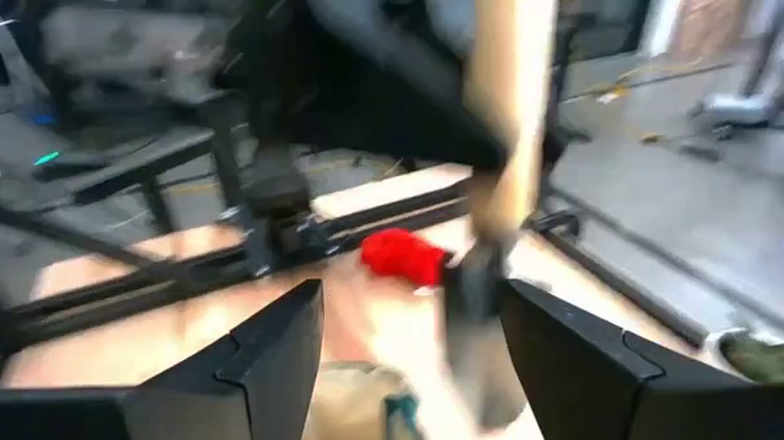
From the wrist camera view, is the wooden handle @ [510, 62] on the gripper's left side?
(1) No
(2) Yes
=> 1
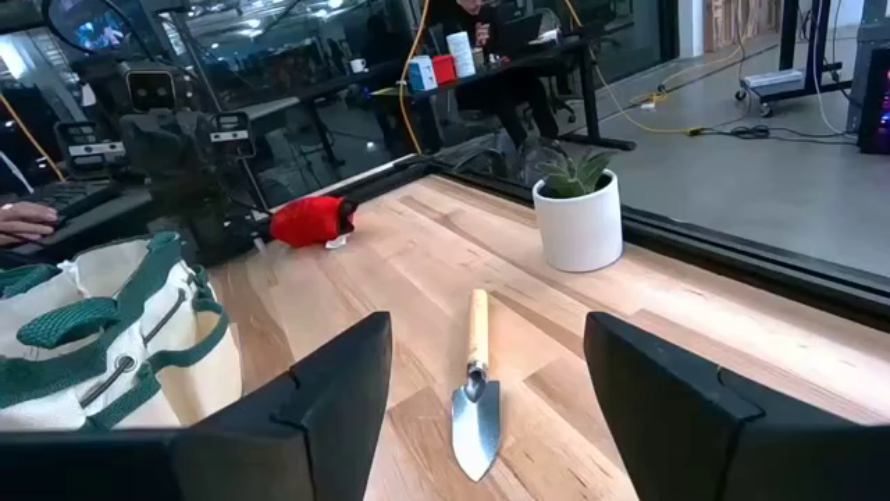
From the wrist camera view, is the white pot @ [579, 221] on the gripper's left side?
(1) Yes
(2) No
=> 2
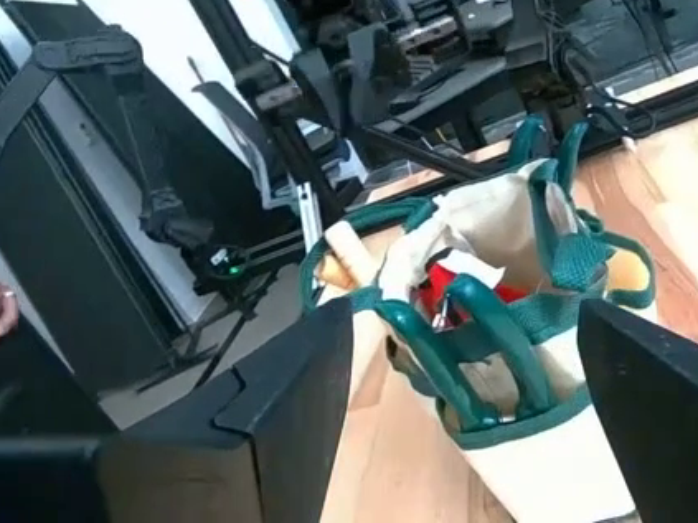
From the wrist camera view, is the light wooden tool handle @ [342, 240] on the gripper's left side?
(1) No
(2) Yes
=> 2
